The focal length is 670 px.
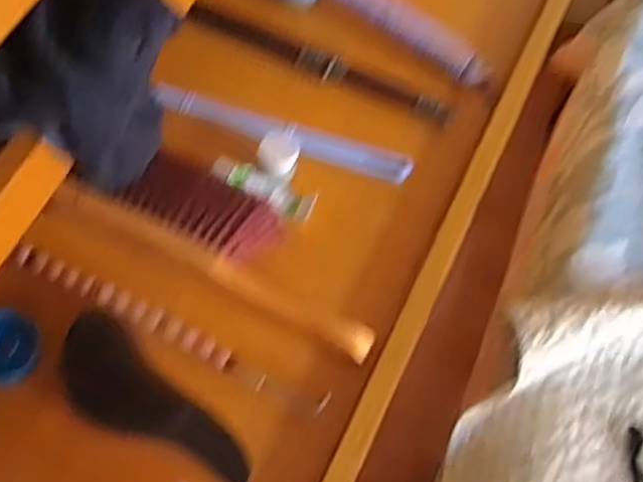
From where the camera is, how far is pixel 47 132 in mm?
421

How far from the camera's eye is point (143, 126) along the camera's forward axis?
0.450 m

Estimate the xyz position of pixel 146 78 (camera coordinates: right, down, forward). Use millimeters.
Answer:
(-126, -115, 464)

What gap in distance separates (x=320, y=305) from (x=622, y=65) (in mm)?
904

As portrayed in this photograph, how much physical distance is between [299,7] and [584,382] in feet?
2.160

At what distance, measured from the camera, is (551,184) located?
125.8 centimetres

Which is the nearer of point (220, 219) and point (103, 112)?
point (103, 112)

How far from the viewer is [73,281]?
527mm

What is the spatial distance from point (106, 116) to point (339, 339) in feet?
0.825

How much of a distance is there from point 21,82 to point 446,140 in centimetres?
41.0

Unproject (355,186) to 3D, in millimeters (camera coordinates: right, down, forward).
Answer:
(27, -50, 626)

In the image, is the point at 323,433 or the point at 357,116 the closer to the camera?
the point at 323,433

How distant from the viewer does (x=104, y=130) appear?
43.5 cm

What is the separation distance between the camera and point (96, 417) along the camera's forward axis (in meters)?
0.515

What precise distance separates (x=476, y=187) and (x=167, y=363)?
309mm

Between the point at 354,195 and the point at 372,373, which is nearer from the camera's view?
the point at 372,373

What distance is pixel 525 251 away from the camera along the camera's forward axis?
127.0cm

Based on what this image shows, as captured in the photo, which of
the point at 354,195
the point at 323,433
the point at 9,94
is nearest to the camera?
the point at 9,94

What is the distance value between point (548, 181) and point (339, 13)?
0.707 metres

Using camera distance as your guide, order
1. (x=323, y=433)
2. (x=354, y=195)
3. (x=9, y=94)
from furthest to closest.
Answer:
(x=354, y=195), (x=323, y=433), (x=9, y=94)

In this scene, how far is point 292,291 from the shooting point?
0.566 metres

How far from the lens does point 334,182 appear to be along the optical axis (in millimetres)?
624

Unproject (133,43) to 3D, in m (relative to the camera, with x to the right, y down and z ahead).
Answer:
(-0.133, -0.138, 0.455)
